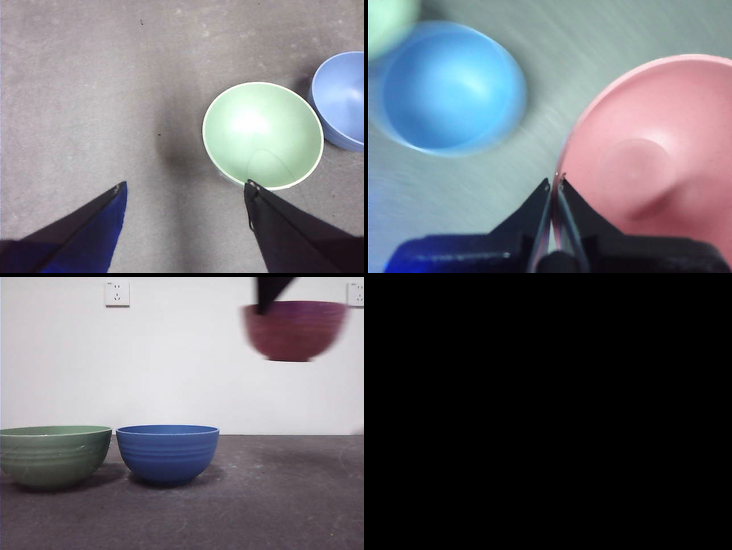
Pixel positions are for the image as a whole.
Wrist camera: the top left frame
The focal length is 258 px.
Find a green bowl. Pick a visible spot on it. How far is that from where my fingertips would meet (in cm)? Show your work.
Where the fingertips would meet: at (186, 189), depth ~ 13.3 cm
Green bowl: at (263, 133), depth ~ 39.9 cm
Ahead = object depth - fingertip depth = 39.9 - 13.3 = 26.6 cm
Right of the fingertips ~ 11.9 cm
Down from the fingertips ~ -3.1 cm
Total distance = sqrt(ahead**2 + right**2 + down**2) = sqrt(26.6**2 + 11.9**2 + (-3.1)**2) = 29.3 cm
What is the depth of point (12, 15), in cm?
55.6
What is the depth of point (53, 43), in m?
0.514
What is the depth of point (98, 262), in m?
0.098
